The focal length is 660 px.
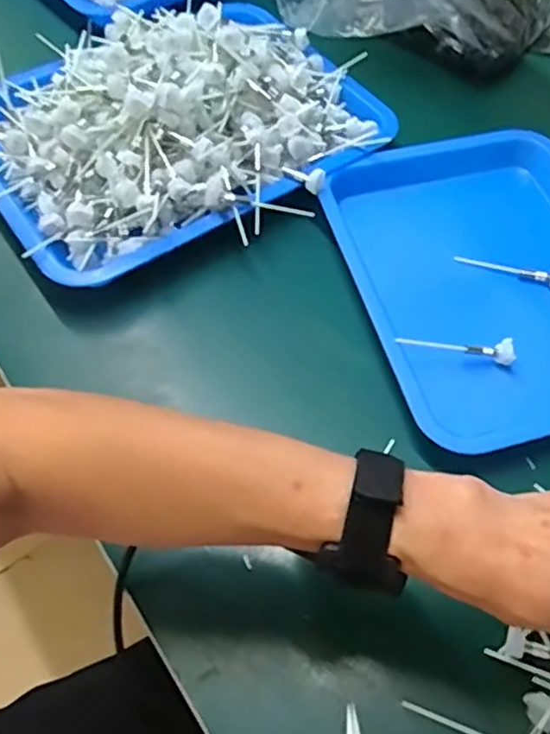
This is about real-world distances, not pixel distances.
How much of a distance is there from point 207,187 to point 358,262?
13.0cm

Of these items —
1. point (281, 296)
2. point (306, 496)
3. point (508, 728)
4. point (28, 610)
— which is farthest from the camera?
point (28, 610)

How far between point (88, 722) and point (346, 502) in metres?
0.344

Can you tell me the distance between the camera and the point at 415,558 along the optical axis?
0.280 metres

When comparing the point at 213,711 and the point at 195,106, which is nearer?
the point at 213,711

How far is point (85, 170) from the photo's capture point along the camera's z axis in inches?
20.45

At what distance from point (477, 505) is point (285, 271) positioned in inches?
10.62

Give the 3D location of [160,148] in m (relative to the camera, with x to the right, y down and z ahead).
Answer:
(-0.089, -0.171, 0.517)

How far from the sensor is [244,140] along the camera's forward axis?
0.539 metres

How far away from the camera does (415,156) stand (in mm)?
569

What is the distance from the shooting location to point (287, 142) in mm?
536

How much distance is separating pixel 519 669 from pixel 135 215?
1.298 ft

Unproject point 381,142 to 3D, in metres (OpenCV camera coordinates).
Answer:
(0.093, -0.195, 0.561)

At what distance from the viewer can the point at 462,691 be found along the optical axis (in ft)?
1.185

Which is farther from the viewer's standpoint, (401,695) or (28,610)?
(28,610)

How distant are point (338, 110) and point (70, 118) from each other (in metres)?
0.230

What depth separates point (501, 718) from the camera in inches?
13.75

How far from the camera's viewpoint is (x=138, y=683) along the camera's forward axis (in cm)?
51.9

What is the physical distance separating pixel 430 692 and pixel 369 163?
0.405 m

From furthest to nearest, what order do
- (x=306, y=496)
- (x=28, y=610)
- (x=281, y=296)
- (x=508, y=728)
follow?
(x=28, y=610) > (x=281, y=296) > (x=508, y=728) > (x=306, y=496)

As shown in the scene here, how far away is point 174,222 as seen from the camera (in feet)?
1.734

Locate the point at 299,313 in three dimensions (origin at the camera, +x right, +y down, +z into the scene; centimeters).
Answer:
(1.9, -4.1, 49.4)

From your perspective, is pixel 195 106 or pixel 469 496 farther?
pixel 195 106
